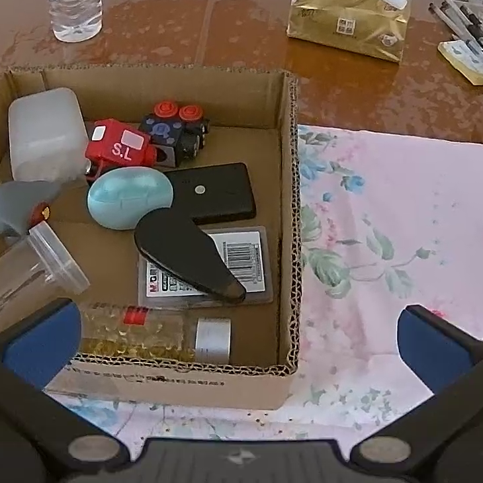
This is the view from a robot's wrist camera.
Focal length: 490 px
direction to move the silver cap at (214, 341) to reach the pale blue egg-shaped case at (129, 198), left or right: left
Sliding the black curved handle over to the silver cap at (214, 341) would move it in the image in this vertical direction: down.
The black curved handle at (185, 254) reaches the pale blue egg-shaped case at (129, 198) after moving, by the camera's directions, 4cm to the left, 4cm up and 1cm forward.
